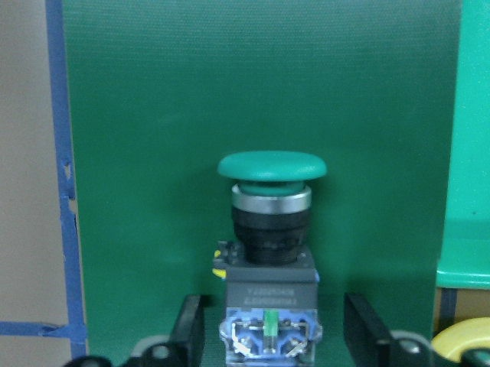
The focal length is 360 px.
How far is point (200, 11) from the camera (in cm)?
13.5
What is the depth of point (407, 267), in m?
0.15
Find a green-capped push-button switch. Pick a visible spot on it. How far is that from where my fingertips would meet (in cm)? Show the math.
Where the fingertips would meet: pixel (272, 311), depth: about 16.0 cm
Green-capped push-button switch: pixel (264, 172), depth: about 12.4 cm
Ahead = object depth - fingertip depth = 12.4 - 16.0 = -3.6 cm
Right of the fingertips: about -0.5 cm
Down from the fingertips: about -6.2 cm
Straight-line distance = sqrt(ahead^2 + right^2 + down^2) = sqrt((-3.6)^2 + (-0.5)^2 + (-6.2)^2) = 7.2 cm
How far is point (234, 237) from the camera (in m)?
0.15
